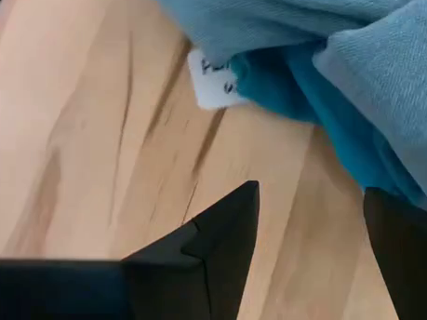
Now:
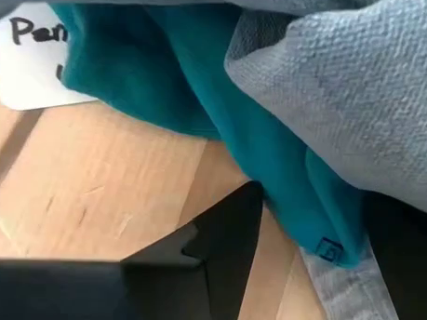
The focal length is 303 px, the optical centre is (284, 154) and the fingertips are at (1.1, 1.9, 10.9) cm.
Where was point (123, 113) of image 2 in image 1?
[264, 108]
